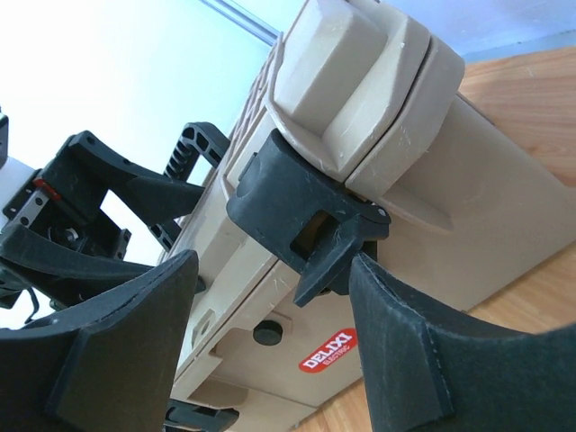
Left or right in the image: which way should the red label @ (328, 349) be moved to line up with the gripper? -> left
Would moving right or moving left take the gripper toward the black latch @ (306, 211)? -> right
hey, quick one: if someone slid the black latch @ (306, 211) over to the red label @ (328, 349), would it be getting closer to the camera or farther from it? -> farther
